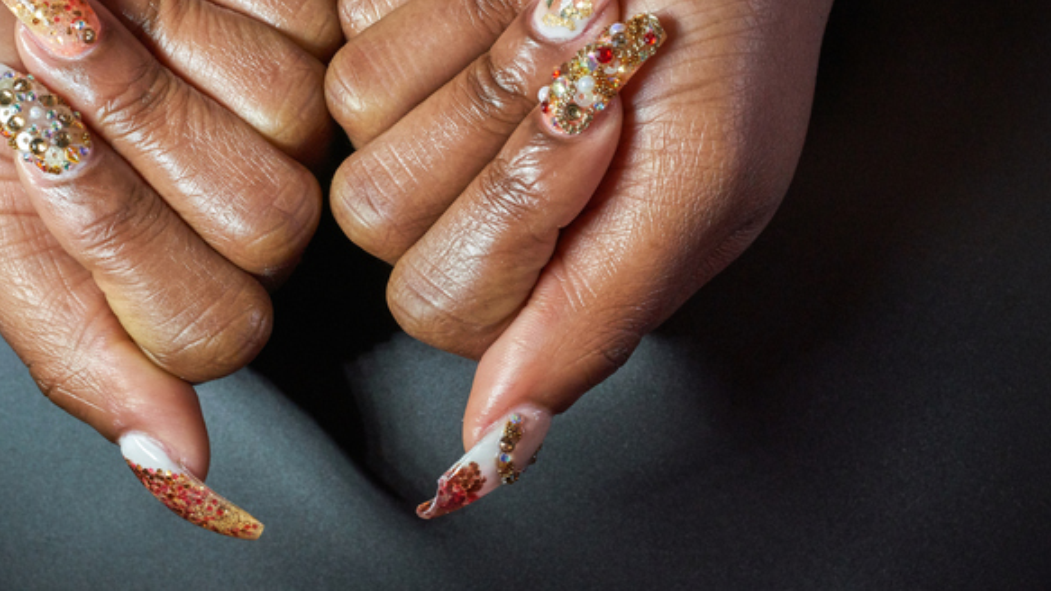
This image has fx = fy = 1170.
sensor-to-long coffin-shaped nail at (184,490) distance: 7.7 in
